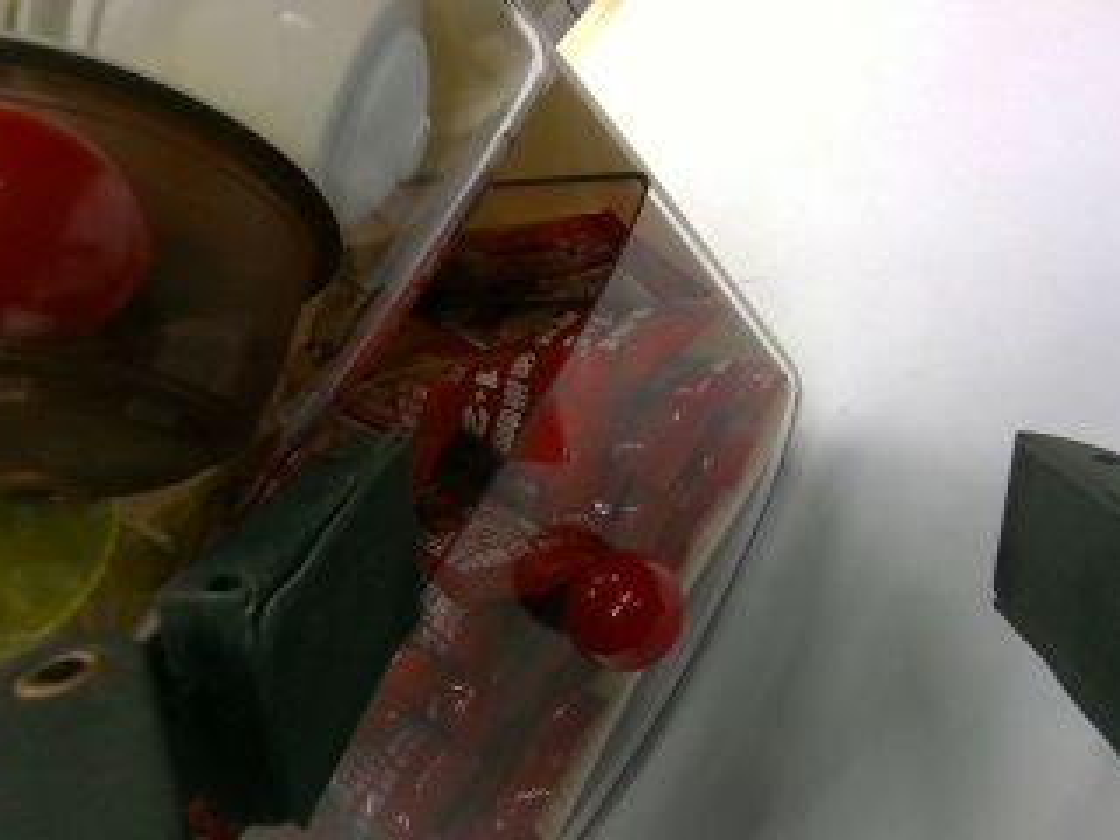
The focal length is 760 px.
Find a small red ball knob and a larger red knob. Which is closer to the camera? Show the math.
Small red ball knob: pixel (621, 610), depth ≈ 10.8 cm
Larger red knob: pixel (19, 215), depth ≈ 5.4 cm
Depths: 5.4 < 10.8
Closer to the camera: larger red knob
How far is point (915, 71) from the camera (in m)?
0.231
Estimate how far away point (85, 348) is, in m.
0.071
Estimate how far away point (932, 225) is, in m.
0.194
